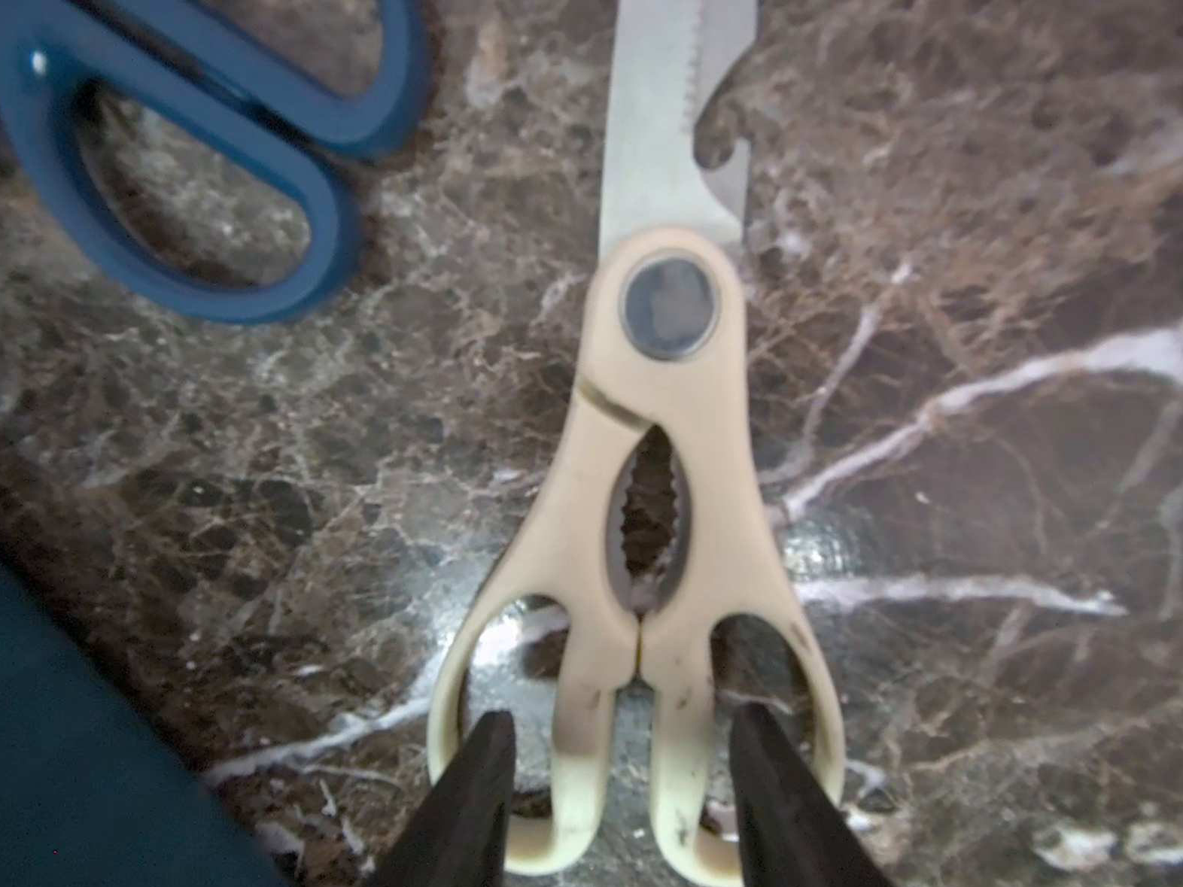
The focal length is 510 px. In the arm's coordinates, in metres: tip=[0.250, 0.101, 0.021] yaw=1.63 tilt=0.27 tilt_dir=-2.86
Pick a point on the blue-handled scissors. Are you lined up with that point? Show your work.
Blue-handled scissors: pixel (44, 48)
Where the gripper would land: (616, 732)
Error right in the image ≈ -0.088 m
Error up in the image ≈ 0.109 m
Image right, in the arm's axes = (cos(yaw), sin(yaw)) = (cos(1.63), sin(1.63)) = (-0.059, 0.998)
Image up, in the arm's axes = (-sin(yaw), cos(yaw)) = (-0.998, -0.059)
Move = error right × image right + error up × image up = -0.088 × (-0.059, 0.998) + 0.109 × (-0.998, -0.059) = (-0.104, -0.094) m
New position = tip + move = (0.250, 0.101) + (-0.104, -0.094) = (0.146, 0.007) m
Distance to move = √((-0.104)² + (-0.094)²) = 0.140 m
Lined up (within 0.02 m)? 0.140 ≥ 0.02, so no
